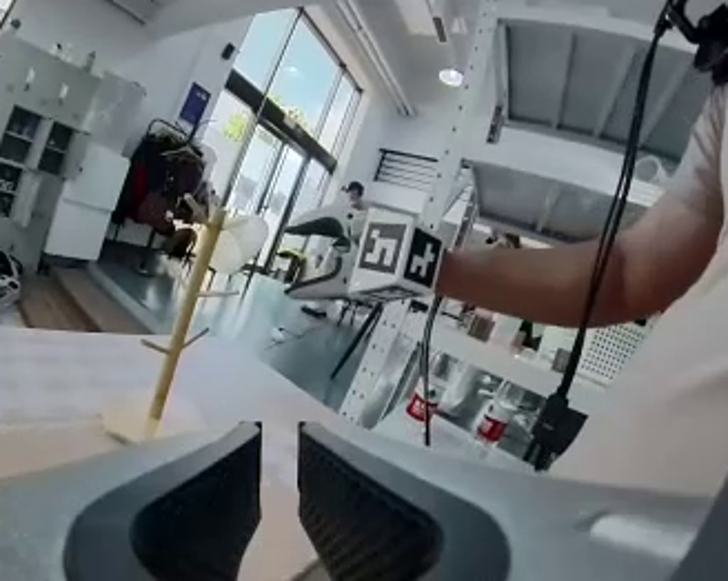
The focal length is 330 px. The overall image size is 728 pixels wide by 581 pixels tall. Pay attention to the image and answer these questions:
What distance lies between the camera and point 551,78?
940mm

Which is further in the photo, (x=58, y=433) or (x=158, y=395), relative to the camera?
(x=158, y=395)

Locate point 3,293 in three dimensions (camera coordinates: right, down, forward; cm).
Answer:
(-232.2, 7.8, 142.3)

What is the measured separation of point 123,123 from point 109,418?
9.977 ft

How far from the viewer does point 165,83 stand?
9.070ft

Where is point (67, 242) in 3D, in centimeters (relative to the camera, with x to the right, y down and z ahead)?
(-246.7, -37.0, 211.8)

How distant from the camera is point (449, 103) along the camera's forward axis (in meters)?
6.39

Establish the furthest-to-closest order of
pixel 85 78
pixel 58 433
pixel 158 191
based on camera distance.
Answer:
pixel 158 191
pixel 85 78
pixel 58 433

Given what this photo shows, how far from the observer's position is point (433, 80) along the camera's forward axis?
20.917ft

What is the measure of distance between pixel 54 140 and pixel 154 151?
977mm

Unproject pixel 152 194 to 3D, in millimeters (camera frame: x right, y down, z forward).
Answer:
(-1918, -881, 2584)

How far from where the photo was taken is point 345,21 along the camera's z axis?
447.6 cm

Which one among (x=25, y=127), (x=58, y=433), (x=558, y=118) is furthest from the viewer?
(x=25, y=127)

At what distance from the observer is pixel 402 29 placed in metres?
4.89

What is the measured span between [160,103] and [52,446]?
378.5cm

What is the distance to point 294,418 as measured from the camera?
25.71 inches

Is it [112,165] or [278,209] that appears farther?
[278,209]

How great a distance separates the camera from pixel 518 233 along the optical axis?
1.26 m

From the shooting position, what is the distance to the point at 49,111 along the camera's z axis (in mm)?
1636

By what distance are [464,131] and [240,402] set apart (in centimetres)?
78.1

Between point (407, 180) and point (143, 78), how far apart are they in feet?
17.69

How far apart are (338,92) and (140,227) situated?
462.7cm

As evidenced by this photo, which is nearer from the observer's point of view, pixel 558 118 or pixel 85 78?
pixel 558 118
